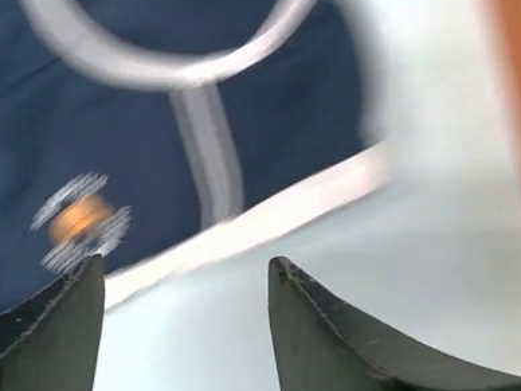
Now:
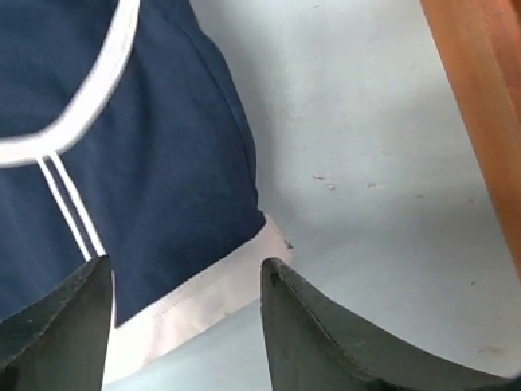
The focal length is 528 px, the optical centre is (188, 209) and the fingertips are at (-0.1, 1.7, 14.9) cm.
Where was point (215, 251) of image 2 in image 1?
[326, 161]
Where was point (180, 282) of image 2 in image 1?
[295, 182]
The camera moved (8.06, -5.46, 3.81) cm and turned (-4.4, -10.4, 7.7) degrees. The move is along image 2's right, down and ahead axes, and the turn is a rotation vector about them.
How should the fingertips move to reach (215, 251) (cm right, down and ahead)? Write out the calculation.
Same point in image 1: (326, 161)
Lens distortion: small
Corrected for the turn = (326, 161) rotated by (4.4, 10.4, -7.7) degrees = (425, 89)
Shift in x = 425 - 215 = 210 px
Pixels from centre = 425 - 188 = 237 px
Depth = (focal length * move right - pixels from centre * move ahead) / shift = (528 * 8.06 - 237 * 3.81) / 210 = (4255.68 - 902.97) / 210 = 3352.71 / 210 = 16.0 cm
Right of the camera = (x - centre x) * depth / focal length = (215 - 188) * 16.0 / 528 = 0.8 cm
Down from the camera = (y - centre y) * depth / focal length = (251 - 209) * 16.0 / 528 = 1.3 cm
From the fingertips = (right, down, depth) - fingertips = (0.8, 1.3, 16.0) - (-0.1, 1.7, 14.9) = (0.9, -0.4, 1.1) cm
If I closed now, would that point be between the fingertips? maybe
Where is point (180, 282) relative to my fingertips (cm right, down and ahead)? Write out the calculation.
Same point in image 1: (295, 182)
Lens distortion: small
Corrected for the turn = (295, 182) rotated by (4.4, 10.4, -7.7) degrees = (393, 117)
Shift in x = 393 - 180 = 213 px
Pixels from centre = 393 - 188 = 205 px
Depth = (focal length * move right - pixels from centre * move ahead) / shift = (528 * 8.06 - 205 * 3.81) / 213 = (4255.68 - 781.05) / 213 = 3474.63 / 213 = 16.3 cm
Right of the camera = (x - centre x) * depth / focal length = (180 - 188) * 16.3 / 528 = -0.2 cm
Down from the camera = (y - centre y) * depth / focal length = (282 - 209) * 16.3 / 528 = 2.3 cm
From the fingertips = (right, down, depth) - fingertips = (-0.2, 2.3, 16.3) - (-0.1, 1.7, 14.9) = (-0.1, 0.6, 1.4) cm
If I closed now, would that point be between the fingertips? maybe
